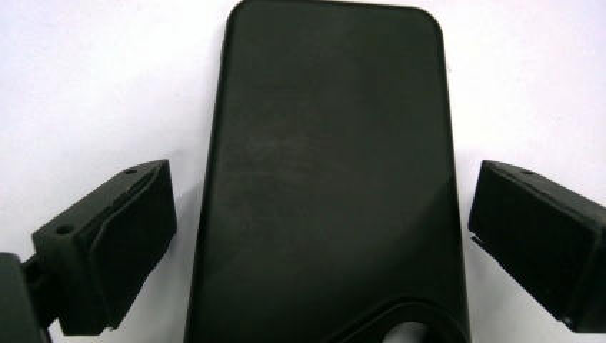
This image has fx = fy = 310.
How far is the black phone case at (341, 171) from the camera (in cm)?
9.6
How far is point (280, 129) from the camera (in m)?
0.098
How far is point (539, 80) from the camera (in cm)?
11.8
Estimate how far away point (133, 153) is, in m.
0.105
